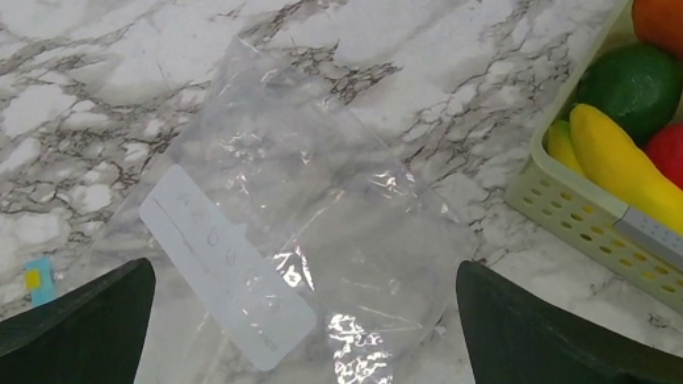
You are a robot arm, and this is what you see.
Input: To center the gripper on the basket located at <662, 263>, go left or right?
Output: right
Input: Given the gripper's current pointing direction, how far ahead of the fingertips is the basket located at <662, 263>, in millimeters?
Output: 90 millimeters
